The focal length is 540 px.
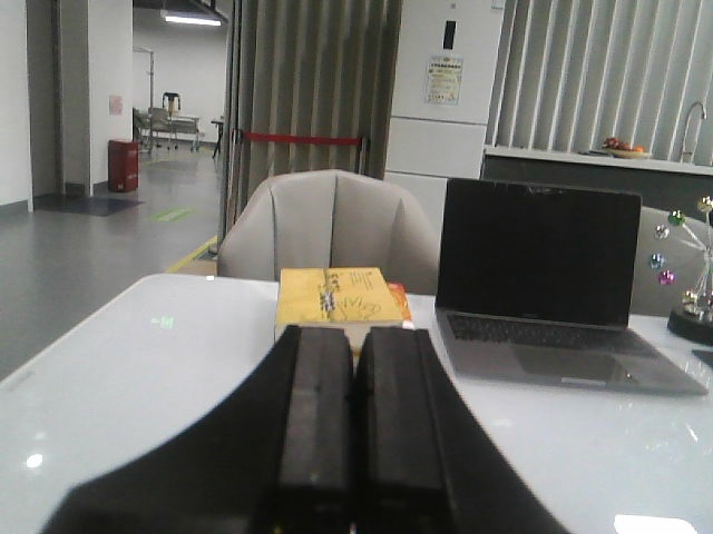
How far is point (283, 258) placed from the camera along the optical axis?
3.833ft

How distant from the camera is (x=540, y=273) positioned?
0.841 meters

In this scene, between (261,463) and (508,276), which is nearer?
(261,463)

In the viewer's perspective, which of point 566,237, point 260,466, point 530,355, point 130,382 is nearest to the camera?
point 260,466

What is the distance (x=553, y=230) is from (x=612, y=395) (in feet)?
0.924

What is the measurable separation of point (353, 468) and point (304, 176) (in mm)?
1169

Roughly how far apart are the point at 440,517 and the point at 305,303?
0.598 metres

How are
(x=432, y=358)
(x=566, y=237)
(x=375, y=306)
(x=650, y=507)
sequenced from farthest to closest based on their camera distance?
(x=566, y=237) > (x=375, y=306) > (x=650, y=507) > (x=432, y=358)

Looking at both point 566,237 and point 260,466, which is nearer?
point 260,466

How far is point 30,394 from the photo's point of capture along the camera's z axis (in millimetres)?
532

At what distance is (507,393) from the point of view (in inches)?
24.33

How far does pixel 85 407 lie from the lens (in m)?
0.519

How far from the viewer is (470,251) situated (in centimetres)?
83.8

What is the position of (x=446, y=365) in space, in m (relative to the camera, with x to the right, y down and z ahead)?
(0.107, 0.149, 0.663)

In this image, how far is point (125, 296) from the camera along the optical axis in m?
0.813

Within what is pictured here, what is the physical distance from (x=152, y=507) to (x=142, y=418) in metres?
0.499

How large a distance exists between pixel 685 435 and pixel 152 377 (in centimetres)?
55.7

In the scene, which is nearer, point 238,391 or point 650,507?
point 238,391

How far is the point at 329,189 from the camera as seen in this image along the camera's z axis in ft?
4.021

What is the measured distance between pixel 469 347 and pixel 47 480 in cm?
48.1

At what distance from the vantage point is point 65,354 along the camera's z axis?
2.034 ft

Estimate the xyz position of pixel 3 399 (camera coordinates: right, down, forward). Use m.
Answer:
(-0.333, 0.149, 0.519)

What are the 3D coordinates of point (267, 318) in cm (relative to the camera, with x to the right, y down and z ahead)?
(-12.7, 10.8, 77.2)
